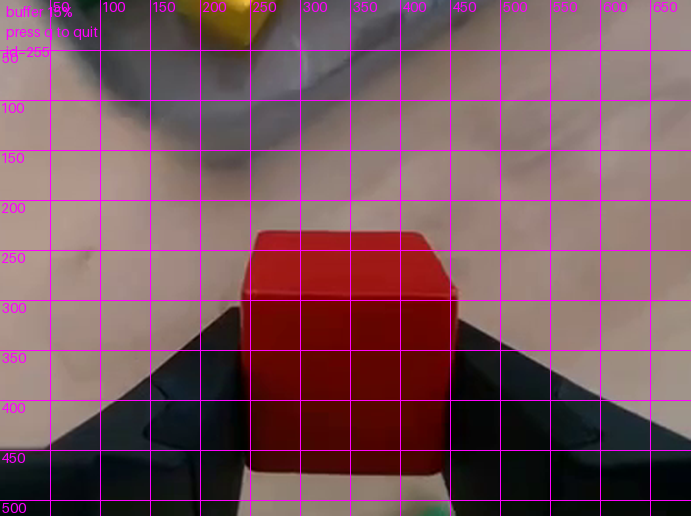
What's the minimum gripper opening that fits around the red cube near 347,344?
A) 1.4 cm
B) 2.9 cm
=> B) 2.9 cm
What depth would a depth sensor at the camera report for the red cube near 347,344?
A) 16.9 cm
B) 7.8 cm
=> B) 7.8 cm
